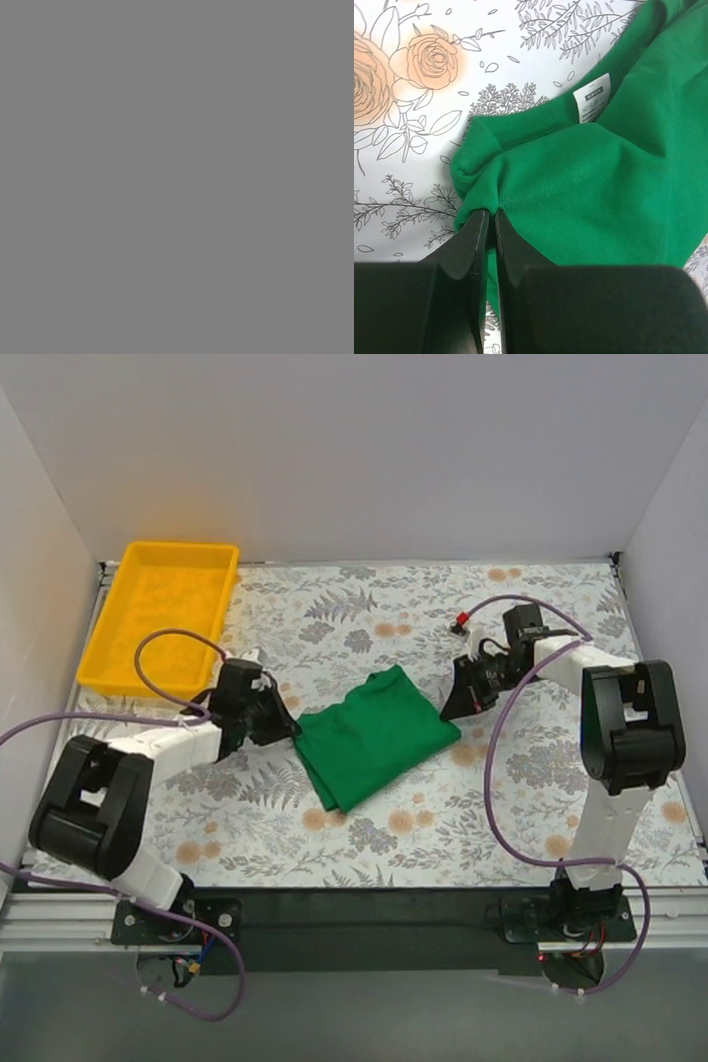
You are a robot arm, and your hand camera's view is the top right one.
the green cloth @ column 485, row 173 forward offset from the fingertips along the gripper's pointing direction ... 19 mm
